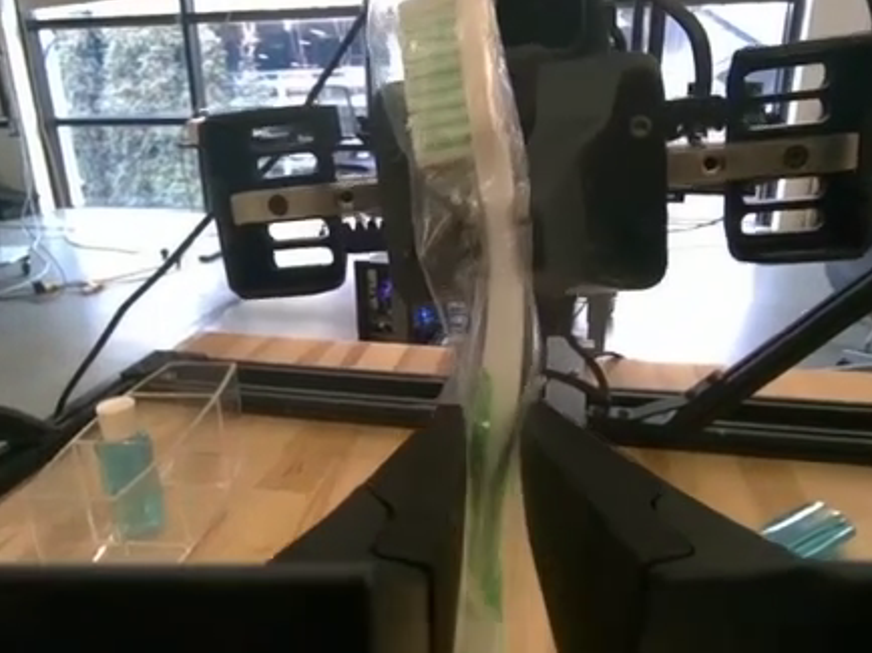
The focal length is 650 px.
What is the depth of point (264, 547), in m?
0.422
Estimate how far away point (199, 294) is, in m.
3.645
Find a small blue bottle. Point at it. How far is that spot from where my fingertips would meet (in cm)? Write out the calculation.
Where the fingertips would meet: pixel (498, 429), depth: about 11.0 cm
Small blue bottle: pixel (123, 449), depth: about 39.9 cm
Forward = object depth - fingertip depth = 39.9 - 11.0 = 28.9 cm
Right of the fingertips: about -20.4 cm
Down from the fingertips: about 6.3 cm
Total distance = sqrt(forward^2 + right^2 + down^2) = sqrt(28.9^2 + (-20.4)^2 + 6.3^2) = 35.9 cm
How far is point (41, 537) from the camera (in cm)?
43.3
